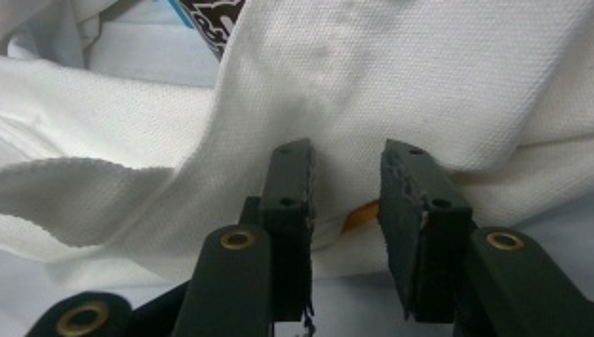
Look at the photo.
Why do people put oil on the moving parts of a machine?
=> Oil reduces friction, so the parts move smoothly and wear out more slowly.
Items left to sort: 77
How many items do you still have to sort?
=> I still have 77 items to sort.
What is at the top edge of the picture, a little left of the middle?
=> It's part of an object with a dark surface, white lettering and a blue edge.
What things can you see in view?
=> Gripper jaws, crumpled fabric, a printed item with lettering, and a small strip partly under the fabric
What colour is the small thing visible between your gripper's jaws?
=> Orange-brown
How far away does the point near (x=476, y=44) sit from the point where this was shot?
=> 8.1 centimeters
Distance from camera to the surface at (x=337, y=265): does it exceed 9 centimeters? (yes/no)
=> yes
